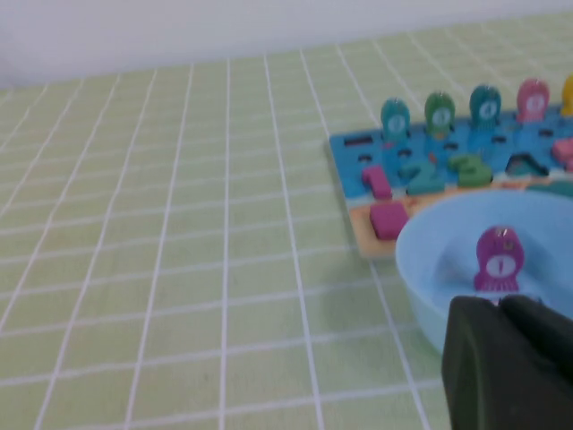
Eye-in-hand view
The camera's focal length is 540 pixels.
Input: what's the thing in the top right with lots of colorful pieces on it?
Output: looks like a puzzle board
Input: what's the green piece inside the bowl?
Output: it's not green, it's a purplish-pink piece
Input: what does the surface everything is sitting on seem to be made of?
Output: it looks like it's made of pale tiles with light grout lines.
Input: Between pixel (473, 339) and pixel (378, 238), which is nearer the lens?
Output: pixel (473, 339)
Input: Pixel (116, 392) nearer to the lens than pixel (98, 176)? True or false?
Output: true
